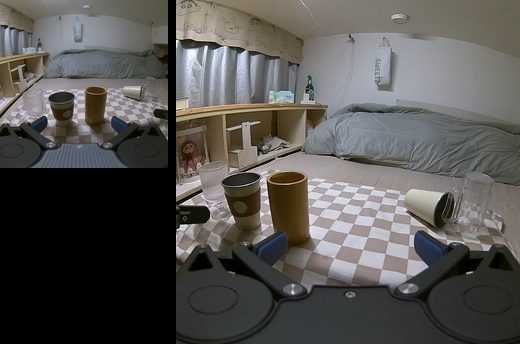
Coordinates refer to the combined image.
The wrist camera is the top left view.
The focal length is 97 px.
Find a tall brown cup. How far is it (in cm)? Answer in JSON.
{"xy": [95, 105], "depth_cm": 29.1}
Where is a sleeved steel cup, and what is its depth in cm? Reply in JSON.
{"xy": [62, 108], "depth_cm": 27.5}
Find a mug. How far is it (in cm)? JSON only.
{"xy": [149, 88], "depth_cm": 43.2}
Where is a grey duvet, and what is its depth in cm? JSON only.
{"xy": [105, 64], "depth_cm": 116.9}
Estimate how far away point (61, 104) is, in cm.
26.8
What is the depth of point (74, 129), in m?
0.31
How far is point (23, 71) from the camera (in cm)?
108.8
